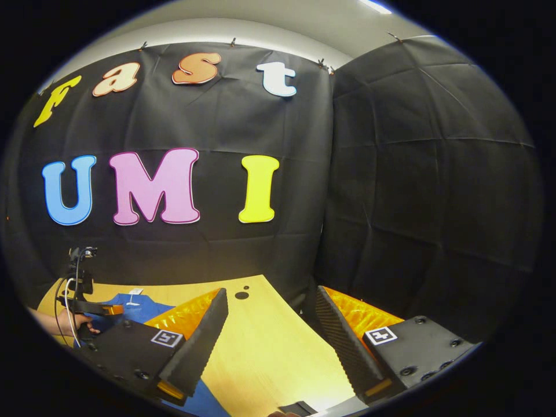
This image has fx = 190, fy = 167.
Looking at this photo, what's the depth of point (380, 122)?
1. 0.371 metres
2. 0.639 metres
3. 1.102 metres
2
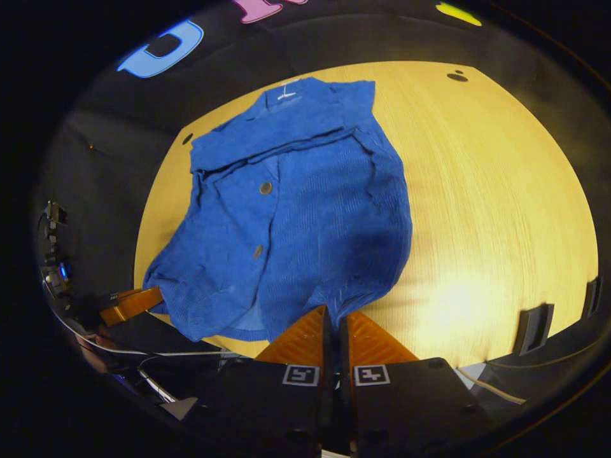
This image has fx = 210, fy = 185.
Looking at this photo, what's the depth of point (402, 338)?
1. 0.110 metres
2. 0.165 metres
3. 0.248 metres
2
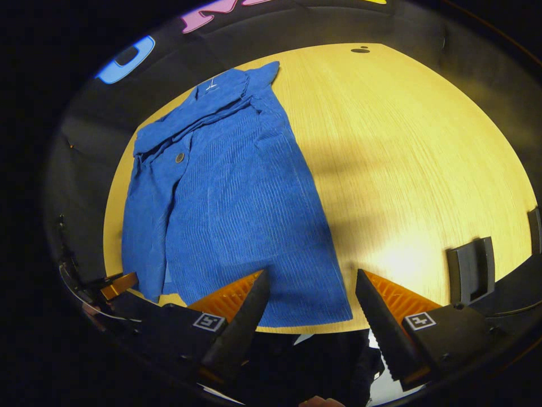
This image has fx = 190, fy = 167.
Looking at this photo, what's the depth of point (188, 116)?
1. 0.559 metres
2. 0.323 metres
2
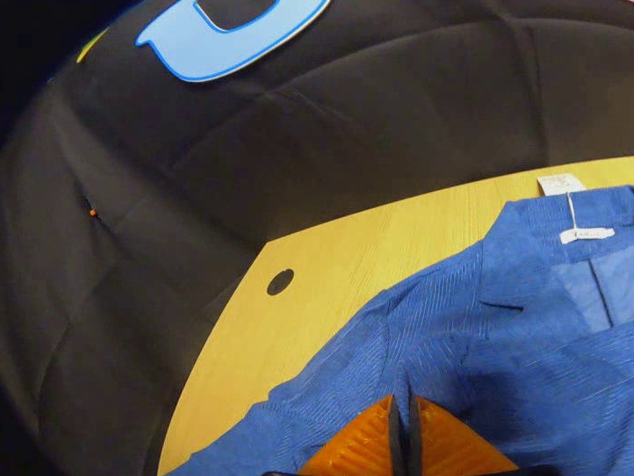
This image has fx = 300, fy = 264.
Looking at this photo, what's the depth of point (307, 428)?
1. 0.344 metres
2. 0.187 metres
2
